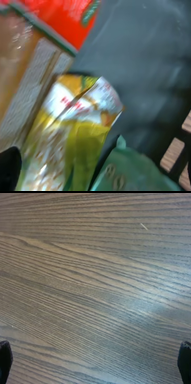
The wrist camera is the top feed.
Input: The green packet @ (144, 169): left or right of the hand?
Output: right
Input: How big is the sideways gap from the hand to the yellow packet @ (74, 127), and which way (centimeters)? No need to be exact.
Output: left: 2 centimeters
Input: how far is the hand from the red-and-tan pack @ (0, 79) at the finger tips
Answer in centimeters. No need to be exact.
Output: about 7 centimeters
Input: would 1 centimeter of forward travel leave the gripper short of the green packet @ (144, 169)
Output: yes
